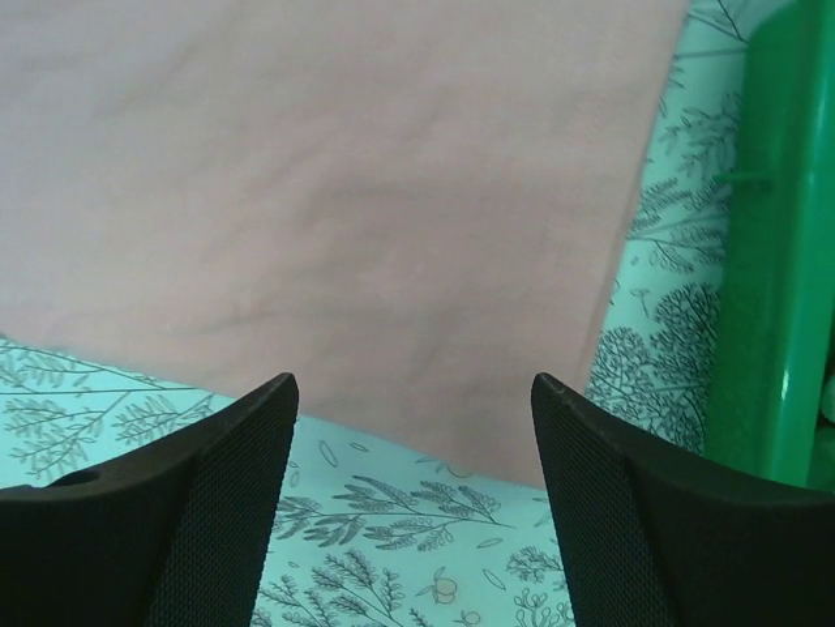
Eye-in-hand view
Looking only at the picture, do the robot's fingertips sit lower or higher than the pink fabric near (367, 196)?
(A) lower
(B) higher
(A)
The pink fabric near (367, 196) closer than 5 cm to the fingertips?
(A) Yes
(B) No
(B)
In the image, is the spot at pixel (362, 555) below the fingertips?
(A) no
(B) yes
(B)
